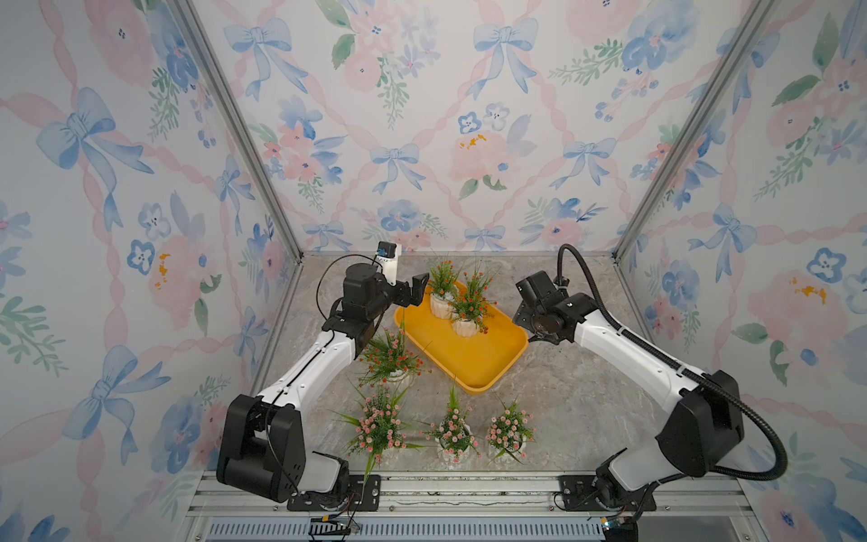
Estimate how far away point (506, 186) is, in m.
1.058
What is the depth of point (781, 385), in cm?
66.6
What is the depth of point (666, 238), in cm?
103.1
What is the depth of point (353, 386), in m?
0.762
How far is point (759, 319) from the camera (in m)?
0.717
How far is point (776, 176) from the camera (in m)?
0.685
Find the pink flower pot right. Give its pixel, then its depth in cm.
(506, 436), 69.1 cm
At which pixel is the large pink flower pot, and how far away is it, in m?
(380, 428), 0.693 m
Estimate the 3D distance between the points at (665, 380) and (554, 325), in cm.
18.6
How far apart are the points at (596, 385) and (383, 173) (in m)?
0.862
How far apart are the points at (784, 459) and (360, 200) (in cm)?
108.0
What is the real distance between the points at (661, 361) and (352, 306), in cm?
51.2
